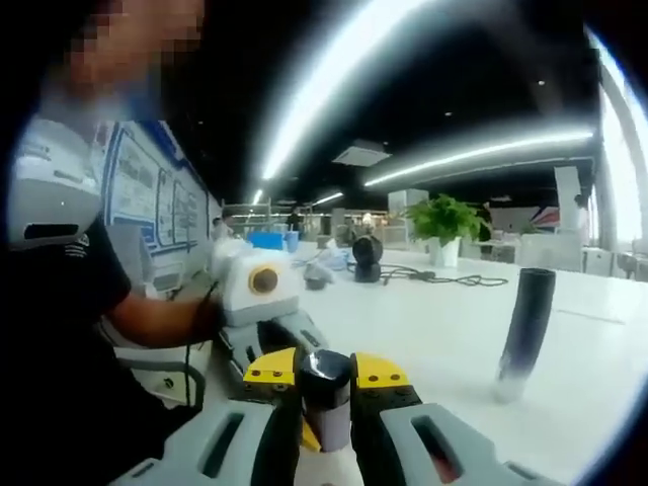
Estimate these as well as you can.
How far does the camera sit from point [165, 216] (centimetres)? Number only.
226.1
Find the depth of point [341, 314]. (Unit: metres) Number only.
0.392
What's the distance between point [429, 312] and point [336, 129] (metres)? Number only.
3.408
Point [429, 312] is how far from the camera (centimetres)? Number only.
37.3
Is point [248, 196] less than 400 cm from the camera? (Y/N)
N
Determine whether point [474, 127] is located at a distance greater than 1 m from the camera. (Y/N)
Y
